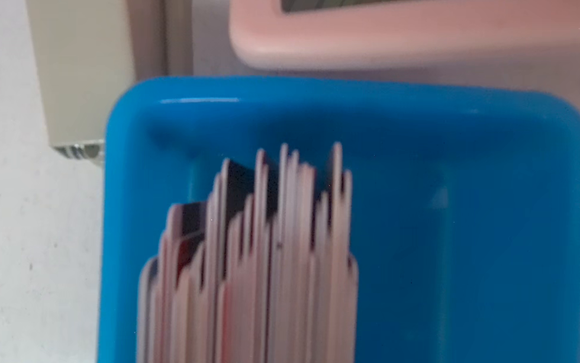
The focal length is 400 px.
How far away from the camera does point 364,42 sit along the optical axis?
77 millimetres

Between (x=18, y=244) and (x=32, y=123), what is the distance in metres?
0.04

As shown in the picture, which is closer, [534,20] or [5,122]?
[534,20]

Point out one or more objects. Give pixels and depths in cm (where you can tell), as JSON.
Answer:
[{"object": "white calculator", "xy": [529, 1], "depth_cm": 7.8}, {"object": "credit cards", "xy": [247, 289]}, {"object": "blue tray", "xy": [467, 229]}]

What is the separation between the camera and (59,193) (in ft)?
0.38

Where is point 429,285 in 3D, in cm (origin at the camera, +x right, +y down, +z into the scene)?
(3.8, 2.7, 11.6)

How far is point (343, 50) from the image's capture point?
7.7cm

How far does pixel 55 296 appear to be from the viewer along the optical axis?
0.382 ft

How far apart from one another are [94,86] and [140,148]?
0.02 meters

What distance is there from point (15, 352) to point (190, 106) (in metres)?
0.10

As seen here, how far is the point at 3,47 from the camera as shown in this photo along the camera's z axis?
0.12 meters

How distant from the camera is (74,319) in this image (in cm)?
11.6

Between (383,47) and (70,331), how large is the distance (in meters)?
0.12

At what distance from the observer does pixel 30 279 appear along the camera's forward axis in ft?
0.38

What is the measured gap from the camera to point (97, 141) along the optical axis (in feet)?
0.28

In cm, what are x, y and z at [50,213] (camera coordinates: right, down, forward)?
(-7.5, 0.9, 11.7)
